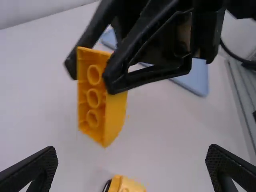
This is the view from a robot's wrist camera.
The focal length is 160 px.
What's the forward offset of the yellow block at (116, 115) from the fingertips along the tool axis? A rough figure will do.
1 cm
